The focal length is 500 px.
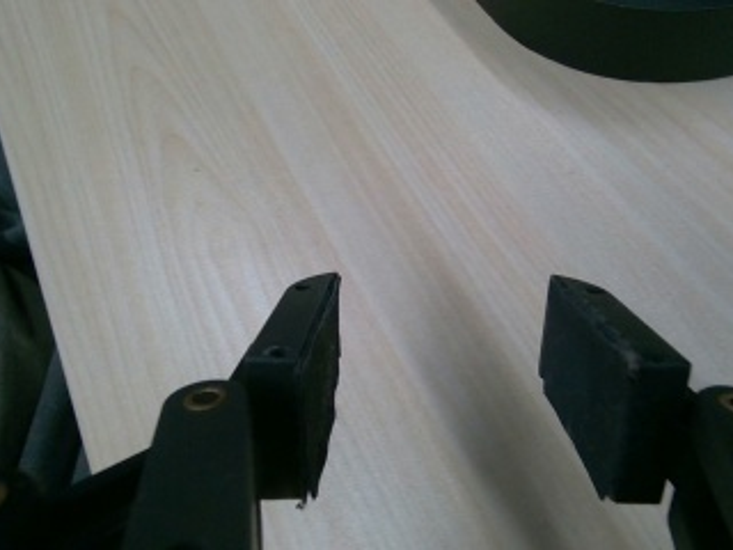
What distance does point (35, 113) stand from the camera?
226 millimetres

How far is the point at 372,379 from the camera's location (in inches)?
5.98

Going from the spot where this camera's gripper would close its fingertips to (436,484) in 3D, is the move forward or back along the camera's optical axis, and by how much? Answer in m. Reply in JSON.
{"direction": "forward", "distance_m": 0.027}

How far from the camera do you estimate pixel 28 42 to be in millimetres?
242

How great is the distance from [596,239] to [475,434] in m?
0.068

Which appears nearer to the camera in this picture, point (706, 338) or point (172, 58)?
point (706, 338)

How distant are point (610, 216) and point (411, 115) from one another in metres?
0.076

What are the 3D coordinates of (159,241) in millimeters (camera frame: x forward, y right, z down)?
(188, -76, -12)

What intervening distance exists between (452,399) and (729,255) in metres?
0.089

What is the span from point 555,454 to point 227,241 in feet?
0.416

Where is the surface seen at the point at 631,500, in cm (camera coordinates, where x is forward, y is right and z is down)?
(7.3, 4.0, 3.4)

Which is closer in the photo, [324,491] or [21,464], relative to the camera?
[324,491]

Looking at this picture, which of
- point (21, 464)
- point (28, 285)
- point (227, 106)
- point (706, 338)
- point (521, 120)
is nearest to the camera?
point (706, 338)

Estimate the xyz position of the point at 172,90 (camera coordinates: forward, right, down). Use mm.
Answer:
(209, -80, -76)

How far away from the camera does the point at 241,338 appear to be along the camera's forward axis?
6.60 inches

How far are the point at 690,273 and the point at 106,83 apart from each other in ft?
0.776

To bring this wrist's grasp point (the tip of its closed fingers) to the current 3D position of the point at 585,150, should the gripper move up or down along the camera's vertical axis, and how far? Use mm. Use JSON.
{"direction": "up", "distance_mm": 49}

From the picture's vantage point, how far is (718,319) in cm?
13.2

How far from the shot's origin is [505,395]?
0.141 meters

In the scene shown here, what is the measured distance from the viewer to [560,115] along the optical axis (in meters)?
0.161

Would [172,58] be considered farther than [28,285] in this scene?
No

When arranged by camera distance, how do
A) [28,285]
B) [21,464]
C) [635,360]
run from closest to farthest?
[635,360]
[21,464]
[28,285]

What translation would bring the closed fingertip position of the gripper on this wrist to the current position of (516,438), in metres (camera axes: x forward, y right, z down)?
(0.025, 0.027, 0.037)

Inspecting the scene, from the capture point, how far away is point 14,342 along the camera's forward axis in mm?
276

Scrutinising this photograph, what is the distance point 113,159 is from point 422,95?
0.418ft

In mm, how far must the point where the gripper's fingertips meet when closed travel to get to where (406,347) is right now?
43

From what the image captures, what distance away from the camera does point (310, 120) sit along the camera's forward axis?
18.7cm
